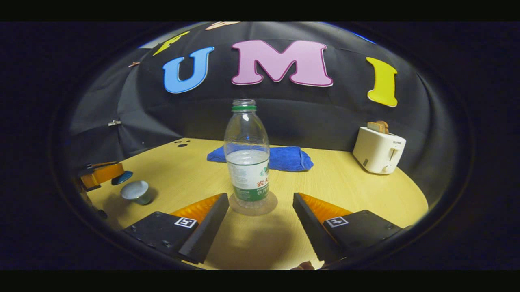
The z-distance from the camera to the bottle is 6.1in.
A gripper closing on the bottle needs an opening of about 2.5in.
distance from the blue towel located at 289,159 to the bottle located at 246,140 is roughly 10.1in
